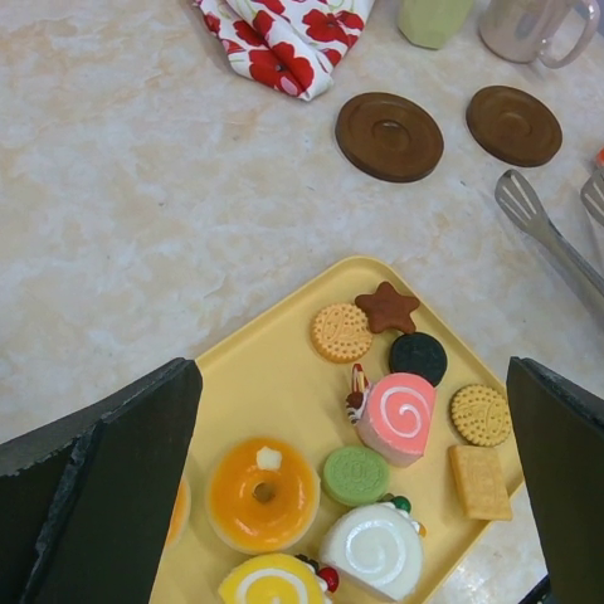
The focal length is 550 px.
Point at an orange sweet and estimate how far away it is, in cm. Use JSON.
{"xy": [262, 500], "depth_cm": 33.5}
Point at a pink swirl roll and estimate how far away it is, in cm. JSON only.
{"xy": [399, 402], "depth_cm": 37.7}
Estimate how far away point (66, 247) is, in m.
0.41
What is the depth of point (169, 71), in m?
0.52
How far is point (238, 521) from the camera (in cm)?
32.1
